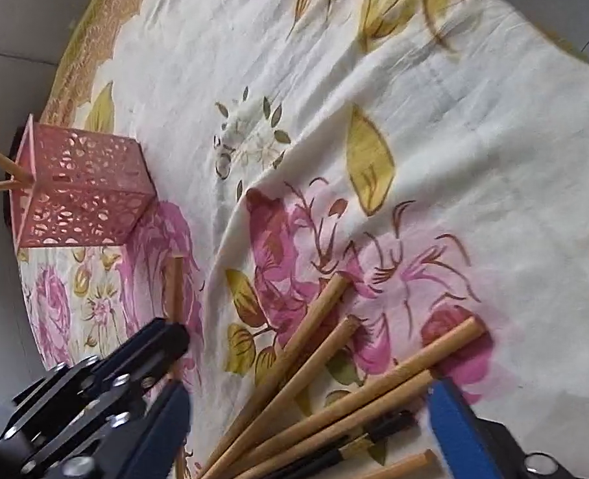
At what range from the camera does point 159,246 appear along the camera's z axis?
0.292 m

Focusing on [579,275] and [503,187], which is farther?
[503,187]

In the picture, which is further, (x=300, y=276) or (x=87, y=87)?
(x=87, y=87)

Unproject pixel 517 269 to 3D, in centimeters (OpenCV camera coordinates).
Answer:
(8.3, 0.9, 13.2)

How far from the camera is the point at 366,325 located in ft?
0.575

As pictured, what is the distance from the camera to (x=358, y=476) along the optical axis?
0.170 meters

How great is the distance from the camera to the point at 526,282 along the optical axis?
129mm

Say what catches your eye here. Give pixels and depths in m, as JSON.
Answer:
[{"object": "chopstick", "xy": [174, 283], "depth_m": 0.275}, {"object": "pink perforated holder", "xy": [85, 186], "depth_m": 0.253}]

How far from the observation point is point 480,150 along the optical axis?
143mm

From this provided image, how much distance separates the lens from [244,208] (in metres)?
0.221

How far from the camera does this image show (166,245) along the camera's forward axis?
28.5 cm

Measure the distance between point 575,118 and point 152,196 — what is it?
0.281 m

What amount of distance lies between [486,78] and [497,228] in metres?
0.062

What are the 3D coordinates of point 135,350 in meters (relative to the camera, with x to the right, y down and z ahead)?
(-0.090, 0.060, 0.206)

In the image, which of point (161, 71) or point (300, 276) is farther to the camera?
point (161, 71)

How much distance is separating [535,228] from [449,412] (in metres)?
0.077

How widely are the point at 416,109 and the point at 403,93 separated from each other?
0.011 meters

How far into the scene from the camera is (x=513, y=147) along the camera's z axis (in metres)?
0.134
